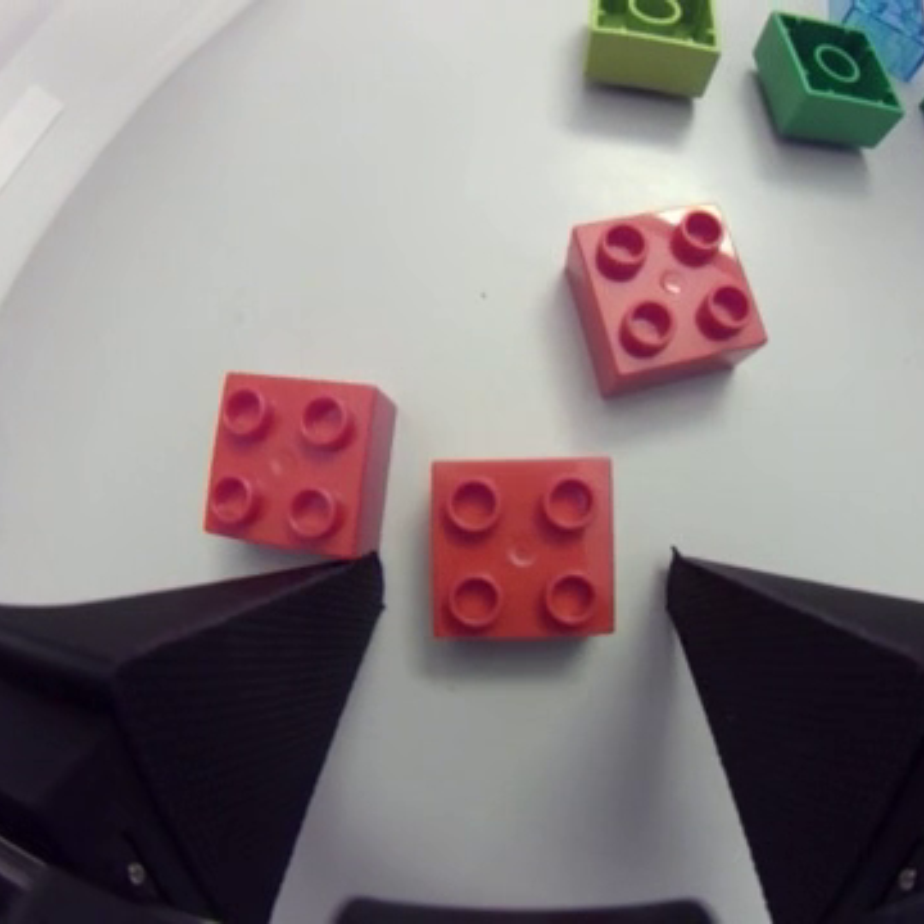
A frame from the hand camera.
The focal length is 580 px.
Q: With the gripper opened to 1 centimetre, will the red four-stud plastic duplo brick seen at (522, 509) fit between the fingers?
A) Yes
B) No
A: B
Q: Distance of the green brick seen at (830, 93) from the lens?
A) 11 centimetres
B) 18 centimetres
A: A
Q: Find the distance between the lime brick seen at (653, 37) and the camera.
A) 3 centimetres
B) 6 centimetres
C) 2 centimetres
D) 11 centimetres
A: D
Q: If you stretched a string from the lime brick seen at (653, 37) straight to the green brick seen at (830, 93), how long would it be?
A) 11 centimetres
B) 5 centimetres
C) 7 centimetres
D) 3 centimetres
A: B
